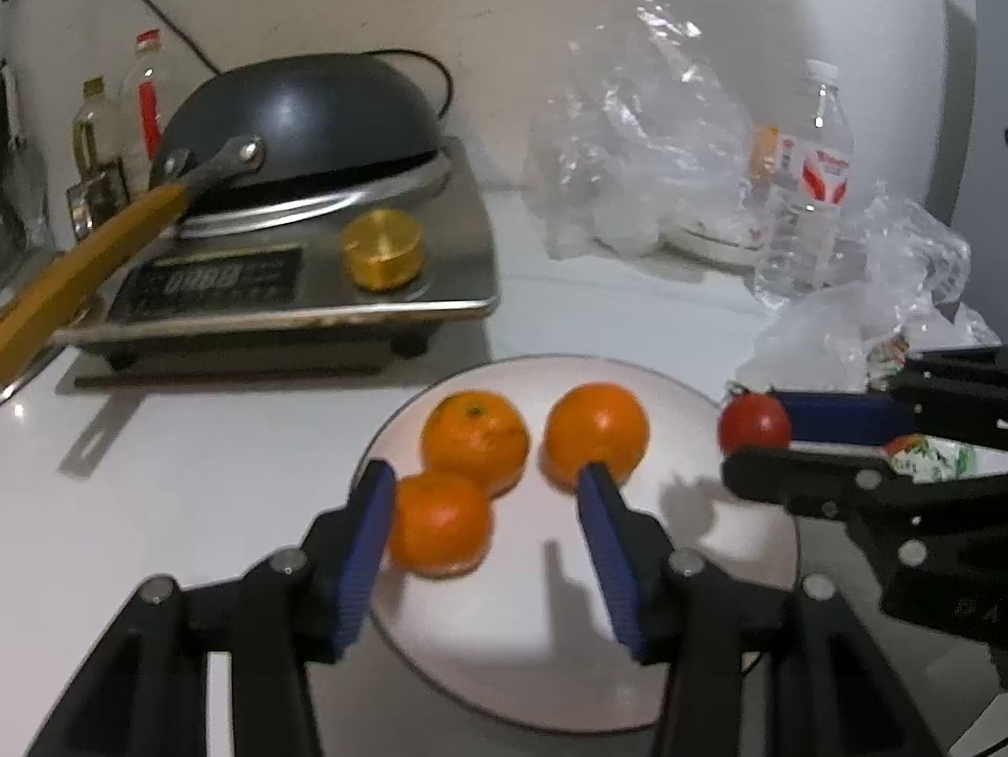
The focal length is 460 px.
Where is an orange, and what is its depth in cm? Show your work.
Position in the image: (476, 435)
Edges: (428, 418), (527, 458)
Apparent size = √((527 − 428)² + (458 − 418)²) = 107 px
Actual size ≈ 4.2 cm
Distance from the camera = focal length × actual size / apparent size = 460 × 4.2 / 107 = 18.1 cm
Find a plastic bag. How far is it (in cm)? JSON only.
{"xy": [639, 147], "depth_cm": 31.9}
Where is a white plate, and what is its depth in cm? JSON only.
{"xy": [517, 636], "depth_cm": 13.9}
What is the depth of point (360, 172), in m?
0.321
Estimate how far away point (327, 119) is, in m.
0.304
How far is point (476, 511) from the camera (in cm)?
15.1
